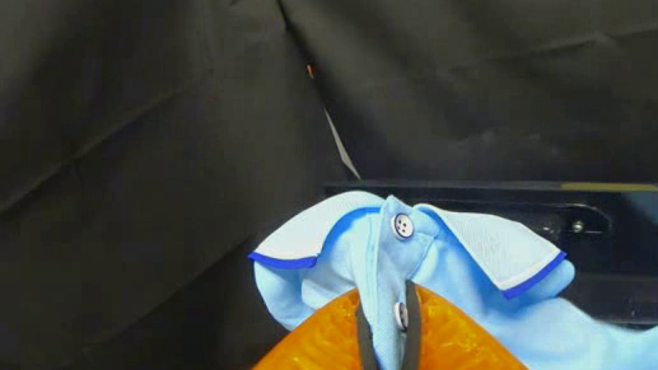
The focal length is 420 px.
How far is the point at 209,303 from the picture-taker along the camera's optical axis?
0.809 metres

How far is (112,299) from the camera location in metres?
0.690

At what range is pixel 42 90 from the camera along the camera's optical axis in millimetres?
569

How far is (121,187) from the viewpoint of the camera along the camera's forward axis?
27.12 inches

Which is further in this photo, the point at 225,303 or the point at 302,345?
the point at 225,303

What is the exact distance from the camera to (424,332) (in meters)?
0.112

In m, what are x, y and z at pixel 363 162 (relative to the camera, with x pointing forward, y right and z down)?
(0.957, 0.078, -0.060)

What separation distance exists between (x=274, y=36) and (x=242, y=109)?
0.589ft

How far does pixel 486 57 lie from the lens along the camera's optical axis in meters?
0.718

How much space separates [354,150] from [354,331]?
840mm

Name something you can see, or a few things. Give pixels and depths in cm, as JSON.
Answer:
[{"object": "booth wall", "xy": [82, 70], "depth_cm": 61.1}]

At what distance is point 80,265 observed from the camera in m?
0.650

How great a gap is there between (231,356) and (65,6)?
859 mm

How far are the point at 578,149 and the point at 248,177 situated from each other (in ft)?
2.214

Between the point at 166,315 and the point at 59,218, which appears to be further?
the point at 166,315

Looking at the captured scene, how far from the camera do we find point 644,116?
0.623m

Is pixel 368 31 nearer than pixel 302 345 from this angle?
No

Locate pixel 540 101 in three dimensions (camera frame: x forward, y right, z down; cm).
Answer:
(72.2, 41.0, -18.1)
